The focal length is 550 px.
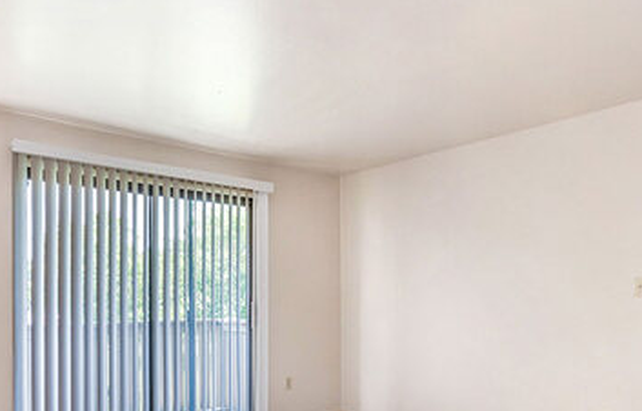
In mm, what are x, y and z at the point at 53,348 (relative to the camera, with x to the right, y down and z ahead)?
(-1890, 1021, 3891)

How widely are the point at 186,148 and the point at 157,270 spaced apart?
1087mm

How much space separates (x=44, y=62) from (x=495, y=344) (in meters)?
3.65

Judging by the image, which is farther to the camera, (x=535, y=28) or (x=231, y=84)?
(x=231, y=84)

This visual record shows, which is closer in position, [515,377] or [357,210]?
[515,377]

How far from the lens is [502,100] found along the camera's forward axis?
371cm

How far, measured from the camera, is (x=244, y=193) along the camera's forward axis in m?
5.21

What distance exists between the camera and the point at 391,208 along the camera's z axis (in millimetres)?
5374

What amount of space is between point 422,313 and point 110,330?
8.71 feet

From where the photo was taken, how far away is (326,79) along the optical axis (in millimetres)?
3359

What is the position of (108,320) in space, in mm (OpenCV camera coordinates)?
(-1597, 880, 4145)

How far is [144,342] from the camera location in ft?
14.2

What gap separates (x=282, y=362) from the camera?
5.22 metres

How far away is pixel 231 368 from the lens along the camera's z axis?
4897 mm

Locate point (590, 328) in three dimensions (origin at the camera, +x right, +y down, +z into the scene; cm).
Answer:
(187, 86, 373)

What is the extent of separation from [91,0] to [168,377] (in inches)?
118

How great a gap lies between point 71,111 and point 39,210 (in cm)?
72

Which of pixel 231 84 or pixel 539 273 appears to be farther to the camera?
pixel 539 273

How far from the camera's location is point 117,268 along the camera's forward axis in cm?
424

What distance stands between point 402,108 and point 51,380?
122 inches

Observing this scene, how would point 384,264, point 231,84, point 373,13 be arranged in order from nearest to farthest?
point 373,13
point 231,84
point 384,264

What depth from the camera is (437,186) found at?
497 centimetres

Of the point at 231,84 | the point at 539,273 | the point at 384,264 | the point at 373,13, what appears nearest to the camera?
the point at 373,13
